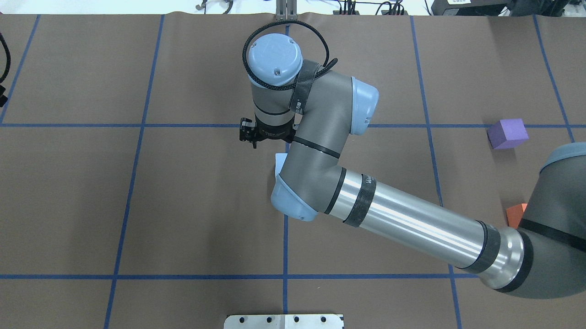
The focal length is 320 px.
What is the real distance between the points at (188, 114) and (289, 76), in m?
0.553
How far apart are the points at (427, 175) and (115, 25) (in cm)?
105.5
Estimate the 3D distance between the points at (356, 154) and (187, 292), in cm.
54.4
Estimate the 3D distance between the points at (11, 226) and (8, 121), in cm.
30.7
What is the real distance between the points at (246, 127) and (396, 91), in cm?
51.4
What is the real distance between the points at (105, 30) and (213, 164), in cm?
59.2
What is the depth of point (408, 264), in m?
0.770
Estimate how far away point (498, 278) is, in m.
0.453
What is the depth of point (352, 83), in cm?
45.0
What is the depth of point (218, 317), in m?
0.723
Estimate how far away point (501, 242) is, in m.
0.447
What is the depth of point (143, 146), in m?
0.867
